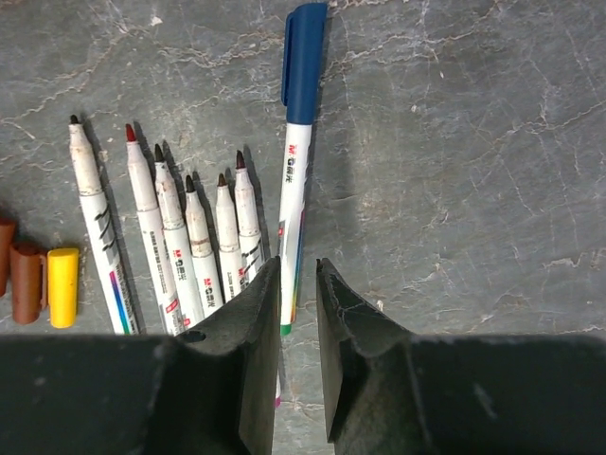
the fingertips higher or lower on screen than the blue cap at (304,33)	Lower.
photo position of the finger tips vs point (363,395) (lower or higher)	Higher.
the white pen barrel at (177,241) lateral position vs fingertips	Left: 53 mm.
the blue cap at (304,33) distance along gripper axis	55 mm.
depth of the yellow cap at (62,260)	165 mm.
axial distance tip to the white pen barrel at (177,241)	17 mm.
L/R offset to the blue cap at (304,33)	Right: 3 mm.
